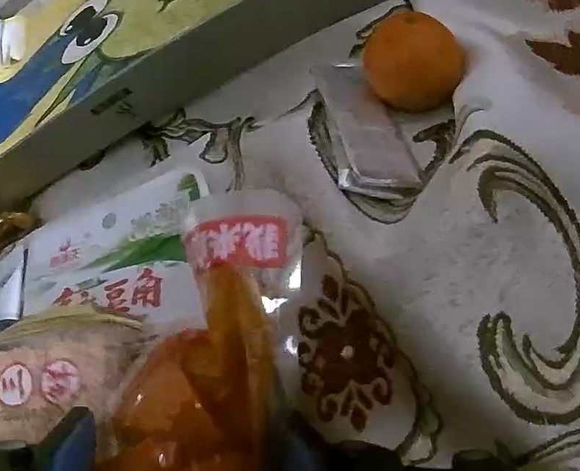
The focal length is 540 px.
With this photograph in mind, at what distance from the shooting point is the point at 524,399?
12.0 centimetres

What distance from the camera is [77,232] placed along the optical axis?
22.8cm

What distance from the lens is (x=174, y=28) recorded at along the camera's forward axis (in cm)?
30.1

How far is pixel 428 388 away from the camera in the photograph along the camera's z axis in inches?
5.24

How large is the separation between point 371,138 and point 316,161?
0.020 metres

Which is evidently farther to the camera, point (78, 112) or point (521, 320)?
point (78, 112)

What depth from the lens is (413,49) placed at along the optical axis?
0.556 feet

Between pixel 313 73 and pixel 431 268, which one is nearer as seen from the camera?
pixel 431 268

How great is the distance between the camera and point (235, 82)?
0.248 metres

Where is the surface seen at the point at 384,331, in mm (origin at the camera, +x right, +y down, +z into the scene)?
(25, 25, 141)

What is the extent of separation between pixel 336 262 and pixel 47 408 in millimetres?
108

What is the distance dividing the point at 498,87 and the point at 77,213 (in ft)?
0.607

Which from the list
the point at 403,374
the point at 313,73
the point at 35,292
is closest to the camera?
the point at 403,374

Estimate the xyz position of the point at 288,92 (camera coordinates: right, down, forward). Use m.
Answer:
(0.001, -0.061, 0.227)

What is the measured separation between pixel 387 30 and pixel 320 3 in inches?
2.24

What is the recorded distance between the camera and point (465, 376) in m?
0.125

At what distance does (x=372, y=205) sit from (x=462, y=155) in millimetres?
29

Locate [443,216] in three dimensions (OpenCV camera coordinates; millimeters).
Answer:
(39, -5, 134)

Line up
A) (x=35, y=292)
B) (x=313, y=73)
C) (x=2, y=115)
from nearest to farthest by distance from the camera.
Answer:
(x=313, y=73), (x=35, y=292), (x=2, y=115)

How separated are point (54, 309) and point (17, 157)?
105 millimetres

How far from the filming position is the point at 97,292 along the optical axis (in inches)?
8.01

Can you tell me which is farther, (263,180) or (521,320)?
(263,180)

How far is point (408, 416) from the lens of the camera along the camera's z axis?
13.7 cm
